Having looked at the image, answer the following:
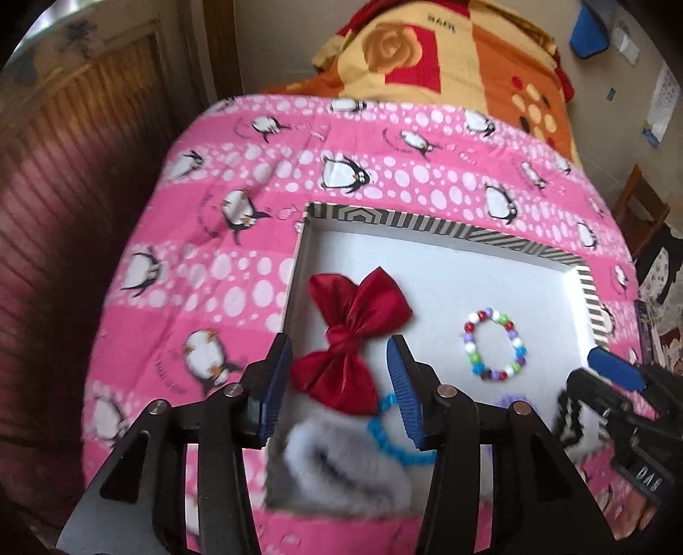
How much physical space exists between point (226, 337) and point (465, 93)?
17.86 inches

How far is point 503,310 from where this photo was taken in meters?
0.211

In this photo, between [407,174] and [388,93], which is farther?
[388,93]

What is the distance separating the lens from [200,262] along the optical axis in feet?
0.676

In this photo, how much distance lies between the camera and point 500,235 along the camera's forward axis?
0.209m

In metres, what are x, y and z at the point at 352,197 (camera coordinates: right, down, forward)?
(0.014, -0.082, 0.253)

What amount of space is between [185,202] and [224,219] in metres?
0.053

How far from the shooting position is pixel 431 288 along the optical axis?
0.706 feet

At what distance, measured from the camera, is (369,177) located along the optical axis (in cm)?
26.4

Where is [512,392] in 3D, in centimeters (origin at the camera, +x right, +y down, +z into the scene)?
(15.1, 9.7, 17.6)

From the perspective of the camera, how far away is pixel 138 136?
0.294 metres

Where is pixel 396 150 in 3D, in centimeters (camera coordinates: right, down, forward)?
(6.9, -15.2, 27.7)

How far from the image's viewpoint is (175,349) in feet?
0.560

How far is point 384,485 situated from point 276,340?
10.2 cm

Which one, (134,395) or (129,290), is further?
(129,290)

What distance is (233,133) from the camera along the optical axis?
27.0cm

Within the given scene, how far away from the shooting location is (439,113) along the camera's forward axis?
0.292 metres

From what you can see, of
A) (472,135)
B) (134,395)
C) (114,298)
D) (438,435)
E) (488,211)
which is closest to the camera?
(438,435)

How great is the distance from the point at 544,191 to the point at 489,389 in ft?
0.976

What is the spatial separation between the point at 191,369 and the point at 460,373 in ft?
0.681

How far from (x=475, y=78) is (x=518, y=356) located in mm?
421

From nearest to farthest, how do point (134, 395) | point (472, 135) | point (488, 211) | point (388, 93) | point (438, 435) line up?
point (438, 435) < point (134, 395) < point (488, 211) < point (472, 135) < point (388, 93)

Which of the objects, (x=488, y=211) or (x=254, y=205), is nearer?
(x=254, y=205)
